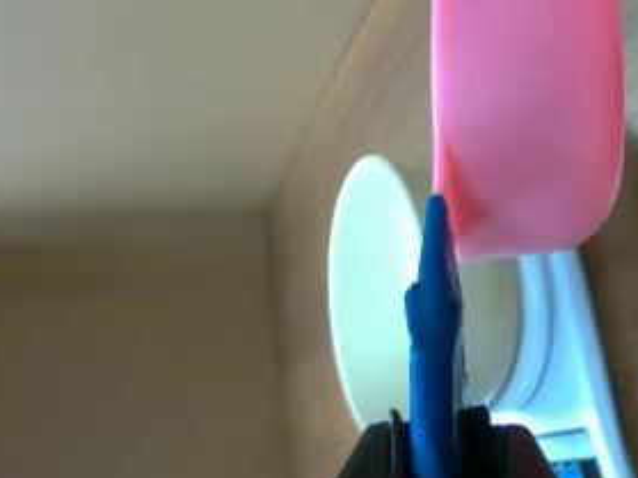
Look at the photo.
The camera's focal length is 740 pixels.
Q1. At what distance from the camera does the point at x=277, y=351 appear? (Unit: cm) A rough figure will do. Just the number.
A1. 118

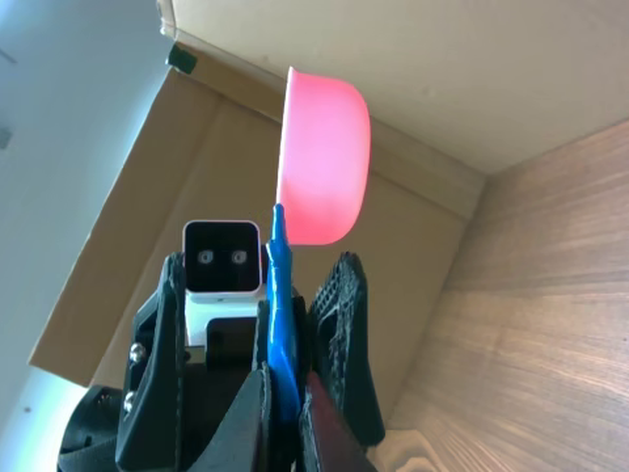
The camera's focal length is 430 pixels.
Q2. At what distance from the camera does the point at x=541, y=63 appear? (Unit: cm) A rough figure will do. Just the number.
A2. 60

